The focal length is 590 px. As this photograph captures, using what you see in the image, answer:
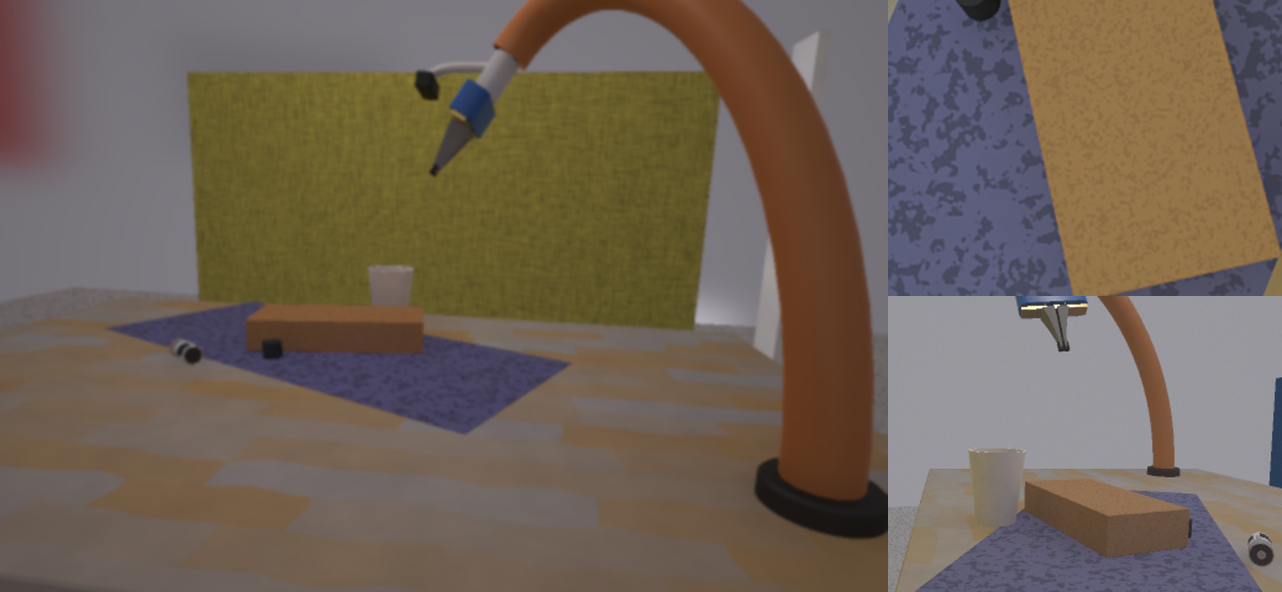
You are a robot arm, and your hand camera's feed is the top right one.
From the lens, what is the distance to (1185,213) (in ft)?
1.052

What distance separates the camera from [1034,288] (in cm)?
37.2

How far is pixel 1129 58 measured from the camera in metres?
0.344

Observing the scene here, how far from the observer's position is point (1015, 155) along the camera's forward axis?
39.3 centimetres

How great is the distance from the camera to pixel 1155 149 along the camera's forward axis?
1.085ft

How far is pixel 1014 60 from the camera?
407 millimetres
